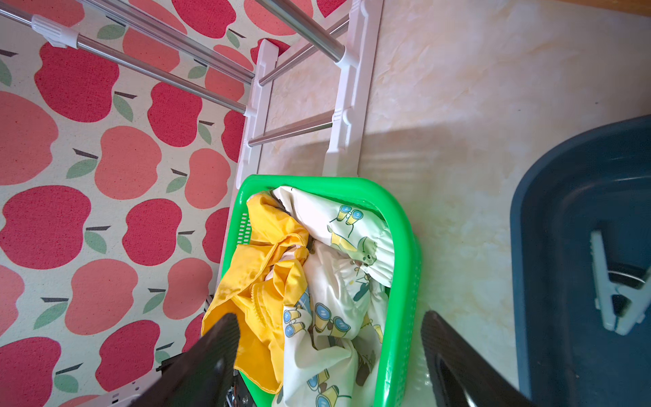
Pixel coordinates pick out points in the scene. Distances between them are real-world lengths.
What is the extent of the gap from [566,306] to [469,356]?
0.549 feet

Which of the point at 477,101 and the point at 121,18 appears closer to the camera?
the point at 477,101

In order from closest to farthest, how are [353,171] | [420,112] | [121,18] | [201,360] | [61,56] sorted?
[201,360]
[420,112]
[353,171]
[61,56]
[121,18]

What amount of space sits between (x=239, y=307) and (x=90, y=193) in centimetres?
53.6

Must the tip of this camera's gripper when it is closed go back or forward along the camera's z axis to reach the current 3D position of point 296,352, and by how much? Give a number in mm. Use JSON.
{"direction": "forward", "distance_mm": 110}

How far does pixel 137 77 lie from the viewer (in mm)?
622

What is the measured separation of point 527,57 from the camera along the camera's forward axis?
8.31 inches

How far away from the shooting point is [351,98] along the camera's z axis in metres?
0.334

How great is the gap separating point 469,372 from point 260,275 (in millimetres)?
315

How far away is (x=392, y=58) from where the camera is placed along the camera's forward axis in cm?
33.1

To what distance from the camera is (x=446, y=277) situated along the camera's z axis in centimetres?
23.4

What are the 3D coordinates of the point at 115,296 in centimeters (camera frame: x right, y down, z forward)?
(-59.0, 26.1, 63.4)

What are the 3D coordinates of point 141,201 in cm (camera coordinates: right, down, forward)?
(-53.5, 1.5, 65.6)

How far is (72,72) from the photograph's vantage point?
1.768ft

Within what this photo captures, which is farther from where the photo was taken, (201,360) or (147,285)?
(147,285)

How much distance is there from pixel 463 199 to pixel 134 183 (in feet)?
2.616

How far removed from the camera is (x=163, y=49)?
64.5 centimetres

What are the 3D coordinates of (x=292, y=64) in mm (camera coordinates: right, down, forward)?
(-80, -281, 521)

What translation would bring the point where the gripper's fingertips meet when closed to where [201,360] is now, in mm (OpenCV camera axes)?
(-39, -4, -26)

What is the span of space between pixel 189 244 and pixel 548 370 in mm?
845

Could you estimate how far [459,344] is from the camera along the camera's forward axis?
0.074 meters

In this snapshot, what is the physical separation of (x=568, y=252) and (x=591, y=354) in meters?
0.064

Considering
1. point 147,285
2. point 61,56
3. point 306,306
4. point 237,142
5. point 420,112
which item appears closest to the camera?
point 306,306

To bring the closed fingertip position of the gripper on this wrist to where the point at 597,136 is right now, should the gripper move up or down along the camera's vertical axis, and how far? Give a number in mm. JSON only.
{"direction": "up", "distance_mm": 82}

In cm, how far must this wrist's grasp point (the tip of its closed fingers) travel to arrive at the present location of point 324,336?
15.7

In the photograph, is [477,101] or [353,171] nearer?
[477,101]

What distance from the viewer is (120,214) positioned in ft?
2.052
